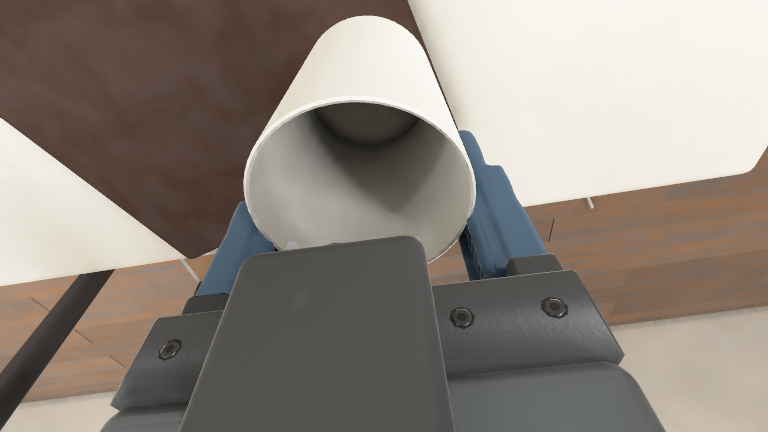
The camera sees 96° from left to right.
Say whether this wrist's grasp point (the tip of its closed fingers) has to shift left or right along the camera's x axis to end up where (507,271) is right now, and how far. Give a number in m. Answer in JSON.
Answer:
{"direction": "right", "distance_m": 0.037}

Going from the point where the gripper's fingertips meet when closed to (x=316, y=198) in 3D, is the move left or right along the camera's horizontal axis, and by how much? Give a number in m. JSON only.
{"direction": "left", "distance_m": 0.023}

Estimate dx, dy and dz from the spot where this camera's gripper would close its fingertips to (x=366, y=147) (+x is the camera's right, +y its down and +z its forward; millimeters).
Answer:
(-5, -17, 34)

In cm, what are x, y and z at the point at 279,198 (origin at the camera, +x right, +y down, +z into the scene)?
(-3.7, -0.6, 12.3)

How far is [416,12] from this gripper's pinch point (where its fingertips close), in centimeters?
19.6

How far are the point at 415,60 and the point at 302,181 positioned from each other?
6.4 cm

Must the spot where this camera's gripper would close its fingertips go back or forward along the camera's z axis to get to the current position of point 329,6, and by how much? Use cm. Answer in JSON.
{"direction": "forward", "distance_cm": 10.4}

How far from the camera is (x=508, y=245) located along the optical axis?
3.62 inches

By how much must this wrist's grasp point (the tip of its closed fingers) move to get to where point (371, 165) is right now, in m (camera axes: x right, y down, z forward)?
(-0.001, -0.006, 0.021)

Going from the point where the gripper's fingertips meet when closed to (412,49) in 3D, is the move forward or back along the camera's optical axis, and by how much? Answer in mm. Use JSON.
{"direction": "back", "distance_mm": 23}

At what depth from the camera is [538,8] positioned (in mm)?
286

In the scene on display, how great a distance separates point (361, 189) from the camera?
162 millimetres

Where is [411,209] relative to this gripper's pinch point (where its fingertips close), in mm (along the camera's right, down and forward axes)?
(16, 18, -14)

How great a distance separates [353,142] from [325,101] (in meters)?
0.110

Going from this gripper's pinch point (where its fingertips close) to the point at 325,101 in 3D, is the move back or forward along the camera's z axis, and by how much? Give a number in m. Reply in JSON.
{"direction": "back", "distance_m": 0.075}

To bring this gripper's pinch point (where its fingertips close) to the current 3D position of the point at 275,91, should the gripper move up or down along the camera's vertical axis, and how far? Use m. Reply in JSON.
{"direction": "up", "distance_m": 0.088}

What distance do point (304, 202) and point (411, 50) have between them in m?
0.072

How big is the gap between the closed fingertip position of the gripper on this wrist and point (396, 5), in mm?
177

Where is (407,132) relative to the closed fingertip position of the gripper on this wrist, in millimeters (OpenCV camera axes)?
(18, -25, 30)

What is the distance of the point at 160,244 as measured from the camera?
43.1cm
